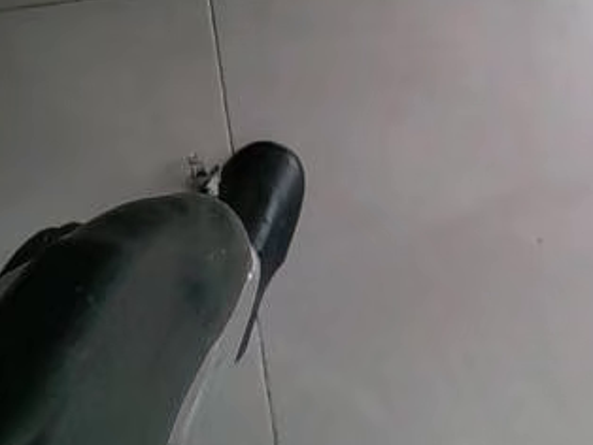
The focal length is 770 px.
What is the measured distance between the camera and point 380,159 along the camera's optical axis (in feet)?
2.136

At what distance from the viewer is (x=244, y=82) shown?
0.658 m

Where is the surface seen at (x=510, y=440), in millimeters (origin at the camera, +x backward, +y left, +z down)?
(-664, -187, 190)

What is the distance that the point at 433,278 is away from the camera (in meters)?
0.658

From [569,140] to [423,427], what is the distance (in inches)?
10.98

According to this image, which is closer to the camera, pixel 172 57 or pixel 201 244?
pixel 201 244

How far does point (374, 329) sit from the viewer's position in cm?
66.9

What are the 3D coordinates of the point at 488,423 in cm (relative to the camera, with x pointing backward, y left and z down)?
(-66.5, -16.7, 17.5)

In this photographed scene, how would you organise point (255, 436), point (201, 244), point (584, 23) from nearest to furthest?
point (201, 244), point (584, 23), point (255, 436)

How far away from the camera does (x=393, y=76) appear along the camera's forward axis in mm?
641

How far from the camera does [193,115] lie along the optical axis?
66.7 cm

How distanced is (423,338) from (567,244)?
0.488 feet

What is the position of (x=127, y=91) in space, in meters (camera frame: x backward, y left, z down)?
(-0.671, 0.142, -0.113)

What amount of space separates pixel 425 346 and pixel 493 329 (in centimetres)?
6.1

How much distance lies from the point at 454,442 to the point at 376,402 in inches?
2.98

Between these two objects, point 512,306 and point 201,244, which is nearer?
point 201,244

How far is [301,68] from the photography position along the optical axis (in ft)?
2.134

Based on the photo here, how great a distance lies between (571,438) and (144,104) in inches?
18.44

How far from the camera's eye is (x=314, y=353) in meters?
0.678

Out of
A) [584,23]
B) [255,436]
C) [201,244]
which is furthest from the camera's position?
[255,436]

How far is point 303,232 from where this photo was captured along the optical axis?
0.667m

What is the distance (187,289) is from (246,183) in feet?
1.792

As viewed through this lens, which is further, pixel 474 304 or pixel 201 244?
pixel 474 304
